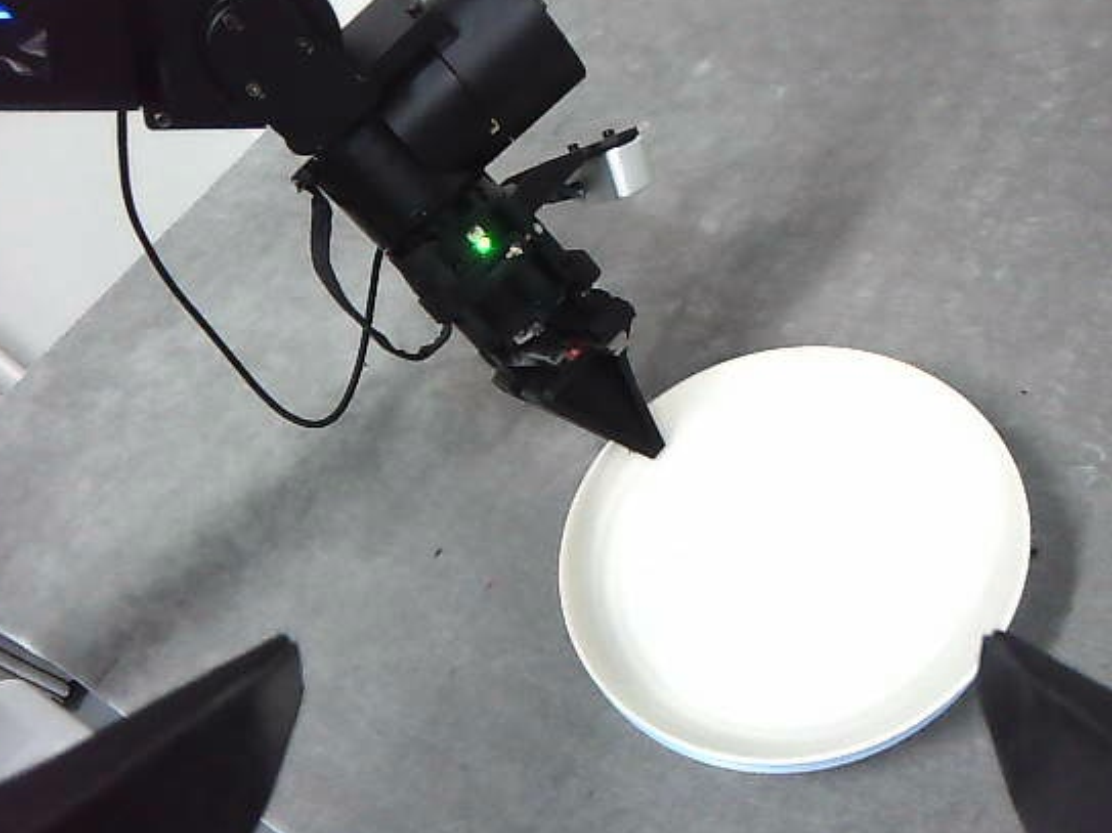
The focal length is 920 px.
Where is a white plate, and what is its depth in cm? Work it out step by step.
Location: (783, 588)
Endpoints: (626, 715), (966, 401)
Span in the image = √((966 - 626)² + (715 - 401)²) = 463 px
True span ≈ 20.0 cm
Distance from the camera = focal length · true span / span in the image = 920 · 20.0 / 463 = 39.7 cm
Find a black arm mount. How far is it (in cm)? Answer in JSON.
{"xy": [406, 101], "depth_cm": 35.3}
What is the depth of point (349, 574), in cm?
51.7
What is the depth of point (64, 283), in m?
1.382
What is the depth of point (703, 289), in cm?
55.7
